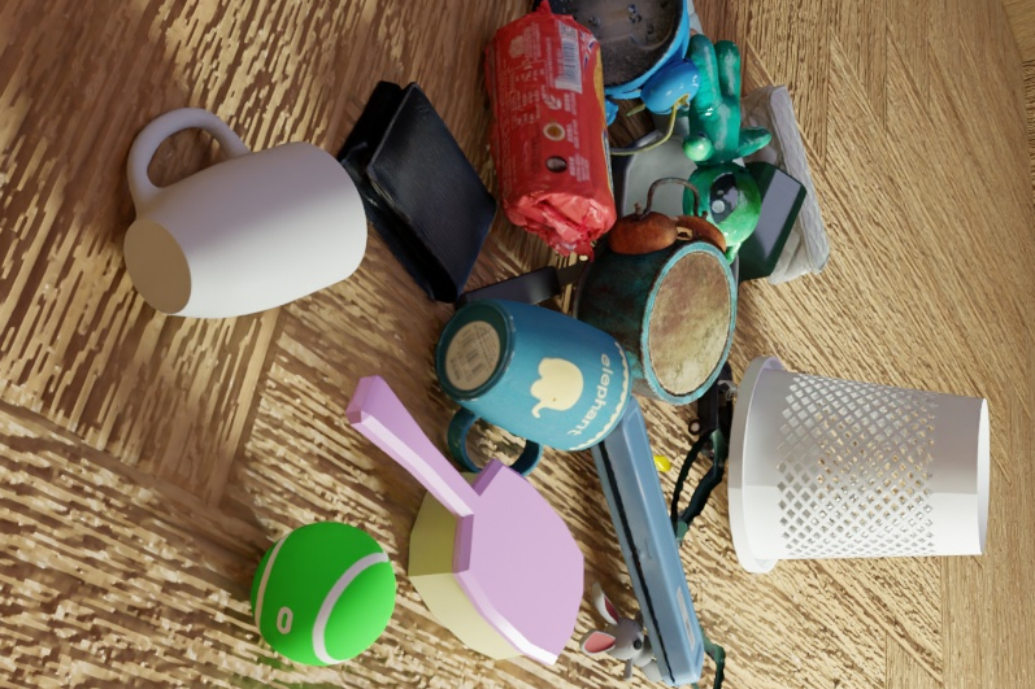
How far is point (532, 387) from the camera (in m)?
0.687
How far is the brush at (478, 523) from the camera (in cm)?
67.2
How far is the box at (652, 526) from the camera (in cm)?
84.9
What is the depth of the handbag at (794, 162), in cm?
120.9
